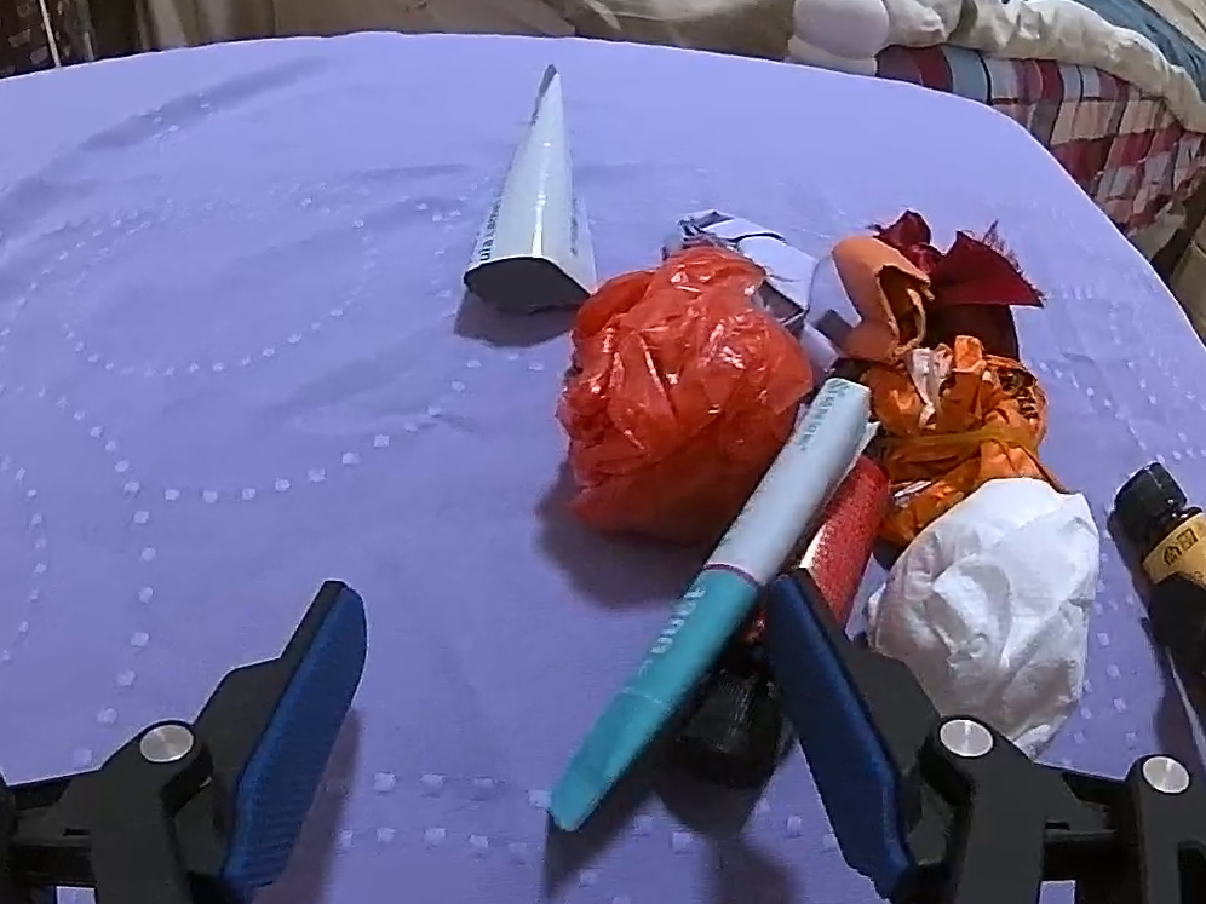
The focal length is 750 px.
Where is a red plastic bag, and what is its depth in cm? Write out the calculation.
Location: (684, 387)
Endpoints: (573, 372), (795, 414)
Size in the image = √((795 - 573)² + (414 - 372)²) = 226 px
Actual size ≈ 4.4 cm
Distance from the camera = focal length · actual size / size in the image = 750 · 4.4 / 226 = 14.6 cm
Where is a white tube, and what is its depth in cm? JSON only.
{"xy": [537, 246], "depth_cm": 19.1}
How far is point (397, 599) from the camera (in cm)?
14.3
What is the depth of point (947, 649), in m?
0.107
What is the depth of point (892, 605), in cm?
12.1
